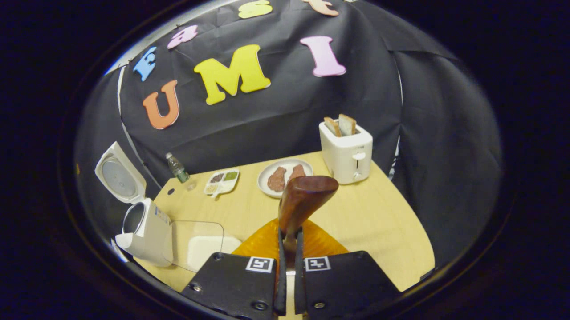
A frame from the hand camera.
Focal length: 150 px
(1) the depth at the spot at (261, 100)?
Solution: 628 mm.
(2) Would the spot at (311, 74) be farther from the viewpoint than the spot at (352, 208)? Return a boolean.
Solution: True
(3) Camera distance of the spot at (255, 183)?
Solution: 534 mm.
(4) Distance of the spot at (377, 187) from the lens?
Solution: 367 mm.
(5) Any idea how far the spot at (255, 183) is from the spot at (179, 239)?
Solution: 394 mm.
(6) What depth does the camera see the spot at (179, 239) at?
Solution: 328 mm.
